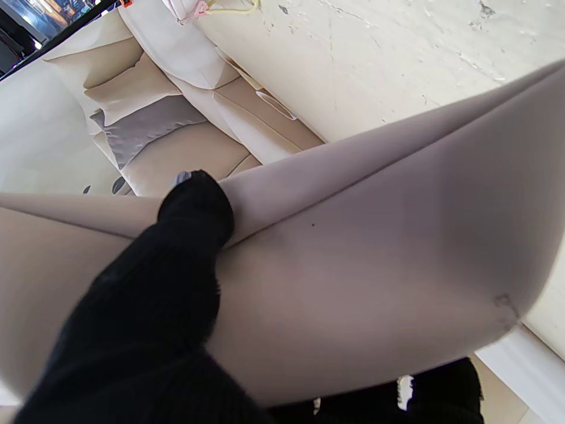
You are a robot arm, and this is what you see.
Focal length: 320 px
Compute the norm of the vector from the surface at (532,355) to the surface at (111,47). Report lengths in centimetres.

104.9 cm

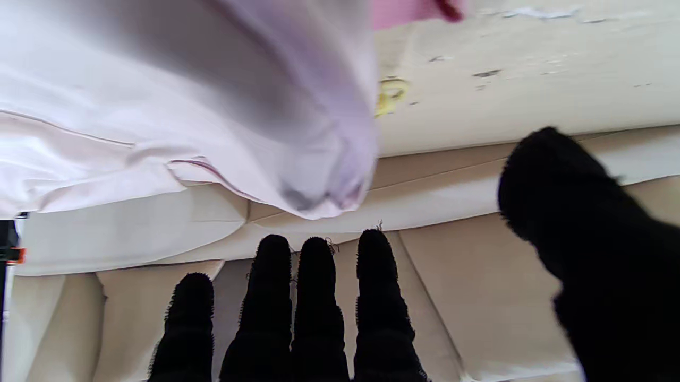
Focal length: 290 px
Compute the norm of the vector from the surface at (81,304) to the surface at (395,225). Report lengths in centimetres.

54.2 cm

